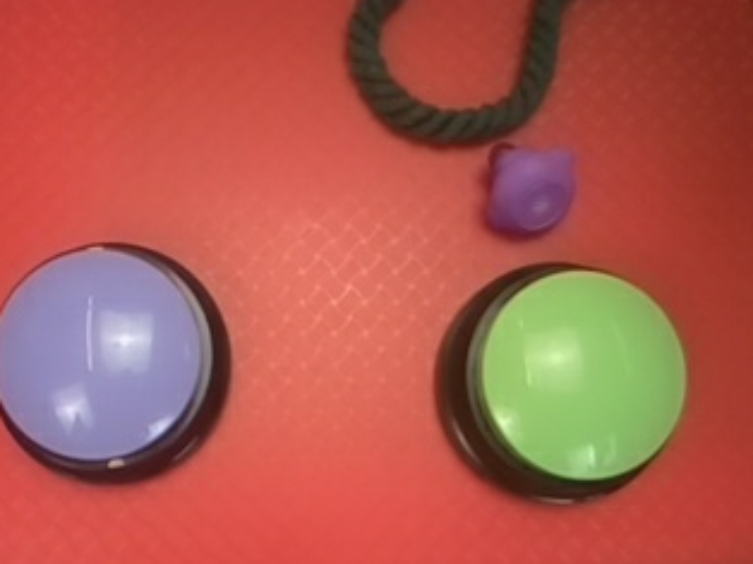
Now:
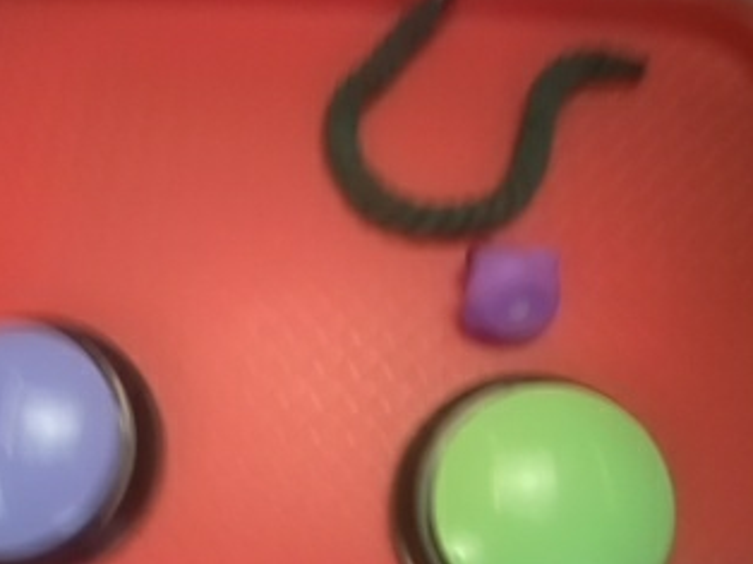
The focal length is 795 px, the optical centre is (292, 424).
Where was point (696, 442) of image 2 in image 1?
[696, 314]
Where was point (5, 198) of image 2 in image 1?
[52, 128]
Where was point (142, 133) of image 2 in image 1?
[176, 56]
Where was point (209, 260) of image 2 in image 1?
[253, 176]
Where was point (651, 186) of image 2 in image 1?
[647, 82]
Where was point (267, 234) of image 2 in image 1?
[304, 147]
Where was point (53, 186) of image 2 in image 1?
[97, 113]
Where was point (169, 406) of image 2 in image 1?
[230, 315]
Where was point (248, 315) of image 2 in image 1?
[293, 225]
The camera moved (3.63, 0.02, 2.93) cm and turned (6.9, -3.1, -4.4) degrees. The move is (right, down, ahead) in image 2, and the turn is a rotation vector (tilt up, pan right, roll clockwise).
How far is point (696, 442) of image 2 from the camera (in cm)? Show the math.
Same point in image 1: (696, 314)
Lens distortion: too large to triangulate
Estimated depth ≈ 26.8 cm
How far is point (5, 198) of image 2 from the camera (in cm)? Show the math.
Same point in image 1: (52, 128)
Lens distortion: small
With the camera's turn undone = (52, 128) rotated by (-6.9, 3.1, 4.4) degrees = (125, 221)
Shift in x = 125 − 5 = 120 px
Pixels from centre = 125 − 292 = -167 px
Depth = (focal length × move right − pixels from centre × move ahead) / shift = (795 × 3.63 − (-167) × 2.93) / 120 = (2885.85 − (-489.31)) / 120 = 3375.16 / 120 = 28.1 cm
